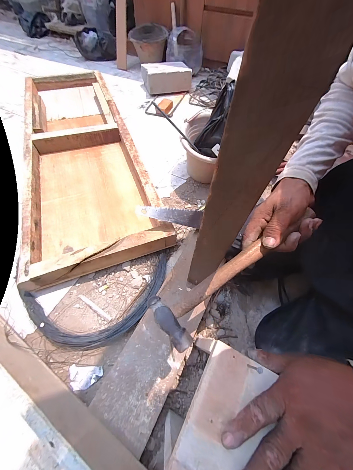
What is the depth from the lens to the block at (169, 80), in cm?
112.8
